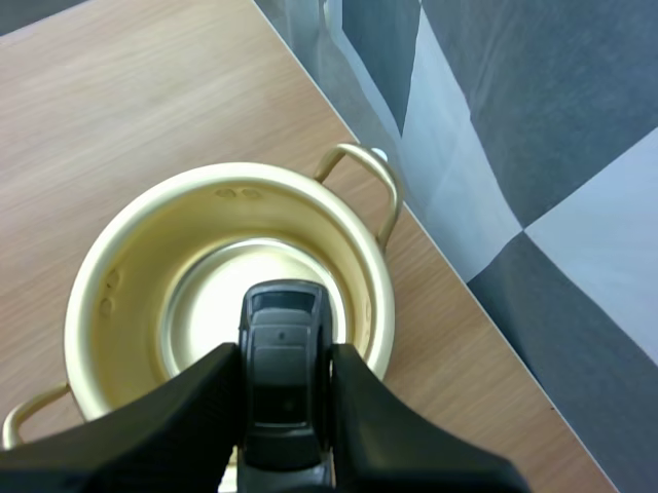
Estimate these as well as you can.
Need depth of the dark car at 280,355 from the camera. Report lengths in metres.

0.104 m

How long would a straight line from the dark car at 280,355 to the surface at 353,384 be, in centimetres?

2.5 cm

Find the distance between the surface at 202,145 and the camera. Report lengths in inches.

11.1 in

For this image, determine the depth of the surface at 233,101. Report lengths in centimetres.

28.6 cm

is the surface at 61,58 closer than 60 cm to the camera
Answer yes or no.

yes

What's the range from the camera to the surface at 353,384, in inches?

3.4 in

